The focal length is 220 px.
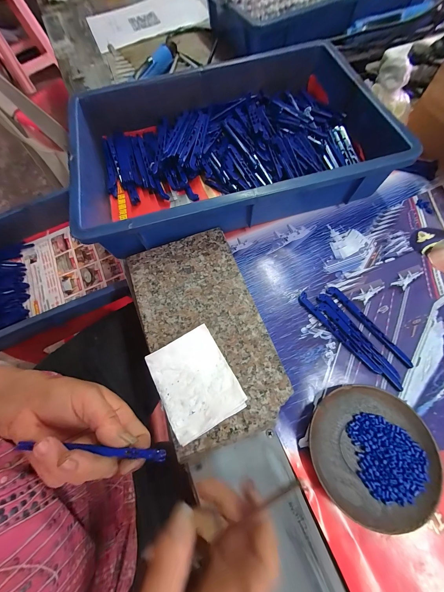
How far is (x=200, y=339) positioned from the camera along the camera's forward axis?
24.6 cm

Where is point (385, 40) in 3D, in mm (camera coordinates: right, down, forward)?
(315, -492, 439)

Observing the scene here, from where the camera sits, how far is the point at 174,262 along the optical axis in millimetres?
292

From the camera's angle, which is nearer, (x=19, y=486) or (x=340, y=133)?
(x=19, y=486)

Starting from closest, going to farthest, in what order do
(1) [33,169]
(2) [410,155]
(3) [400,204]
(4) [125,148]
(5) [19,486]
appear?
(5) [19,486], (2) [410,155], (3) [400,204], (4) [125,148], (1) [33,169]

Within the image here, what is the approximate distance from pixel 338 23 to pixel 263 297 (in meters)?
0.592

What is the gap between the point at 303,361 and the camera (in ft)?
0.857

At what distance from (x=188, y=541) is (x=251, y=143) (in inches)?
18.26

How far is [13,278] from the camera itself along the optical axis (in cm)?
51.1

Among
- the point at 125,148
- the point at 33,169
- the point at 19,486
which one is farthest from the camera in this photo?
the point at 33,169

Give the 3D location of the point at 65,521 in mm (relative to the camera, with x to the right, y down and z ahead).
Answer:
(-149, 215, 210)

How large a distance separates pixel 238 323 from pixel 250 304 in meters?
0.028

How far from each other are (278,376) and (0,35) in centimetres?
286.0

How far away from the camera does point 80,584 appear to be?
205mm

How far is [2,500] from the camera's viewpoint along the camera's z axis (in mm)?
182

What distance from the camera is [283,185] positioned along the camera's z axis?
0.865 ft

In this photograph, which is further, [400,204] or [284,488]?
[400,204]

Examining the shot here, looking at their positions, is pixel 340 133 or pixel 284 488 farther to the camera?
pixel 340 133

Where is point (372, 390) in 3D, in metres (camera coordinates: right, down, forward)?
(0.158, 0.099, 0.234)

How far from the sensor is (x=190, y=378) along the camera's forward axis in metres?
0.237

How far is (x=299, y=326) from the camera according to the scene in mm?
278

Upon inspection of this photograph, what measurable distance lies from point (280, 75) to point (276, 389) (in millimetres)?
511

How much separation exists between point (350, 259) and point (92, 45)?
2.828ft
